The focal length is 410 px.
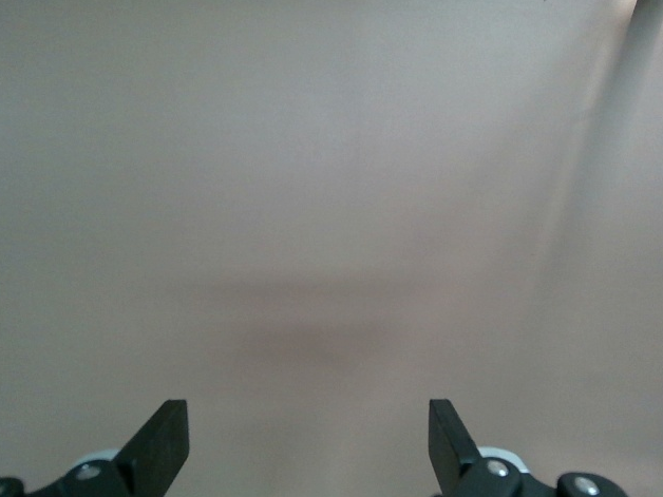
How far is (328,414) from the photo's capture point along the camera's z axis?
645 millimetres

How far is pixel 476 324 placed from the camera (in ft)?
2.049

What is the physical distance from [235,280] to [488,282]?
37.9 centimetres

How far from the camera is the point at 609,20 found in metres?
0.554

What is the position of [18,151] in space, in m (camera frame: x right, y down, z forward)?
(-0.435, -0.135, 0.570)

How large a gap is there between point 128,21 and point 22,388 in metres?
0.561

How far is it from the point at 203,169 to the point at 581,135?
0.542 metres

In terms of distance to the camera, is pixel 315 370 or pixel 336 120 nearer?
pixel 336 120

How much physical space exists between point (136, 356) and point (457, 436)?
24.20 inches

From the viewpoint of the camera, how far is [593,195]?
595mm

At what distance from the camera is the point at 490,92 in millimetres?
568

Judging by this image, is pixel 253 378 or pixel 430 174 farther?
pixel 253 378

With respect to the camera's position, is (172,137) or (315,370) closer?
(172,137)

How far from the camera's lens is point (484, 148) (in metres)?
0.582

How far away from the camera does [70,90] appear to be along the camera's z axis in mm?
559

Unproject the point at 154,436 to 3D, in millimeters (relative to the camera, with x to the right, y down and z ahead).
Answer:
(-54, 57, 124)

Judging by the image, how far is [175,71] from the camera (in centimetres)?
55.8

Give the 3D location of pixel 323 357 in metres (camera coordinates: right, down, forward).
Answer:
(-0.012, 0.167, 0.629)

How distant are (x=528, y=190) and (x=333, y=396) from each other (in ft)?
1.407

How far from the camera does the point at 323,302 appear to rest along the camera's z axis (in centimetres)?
61.6

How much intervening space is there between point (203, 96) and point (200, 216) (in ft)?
0.547
